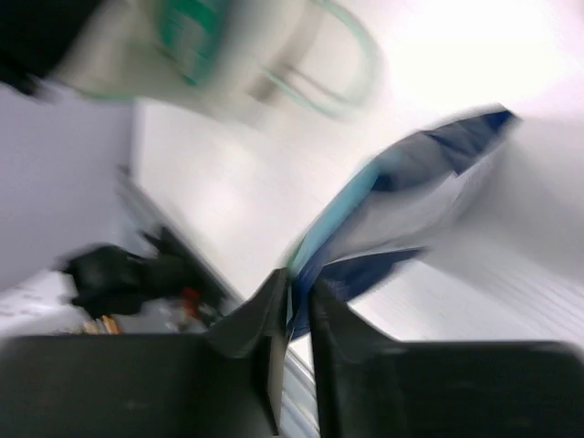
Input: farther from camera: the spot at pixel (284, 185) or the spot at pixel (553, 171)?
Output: the spot at pixel (284, 185)
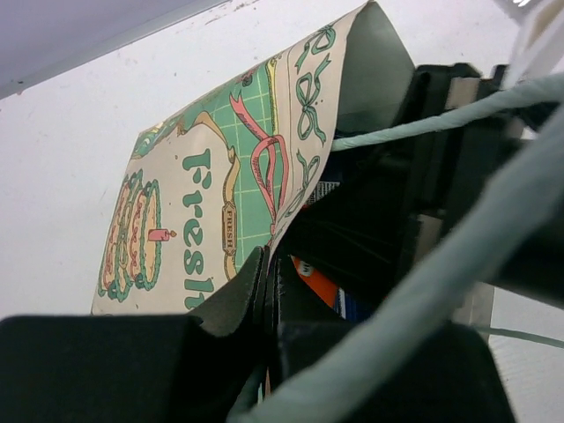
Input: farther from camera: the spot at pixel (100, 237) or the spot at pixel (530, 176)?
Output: the spot at pixel (100, 237)
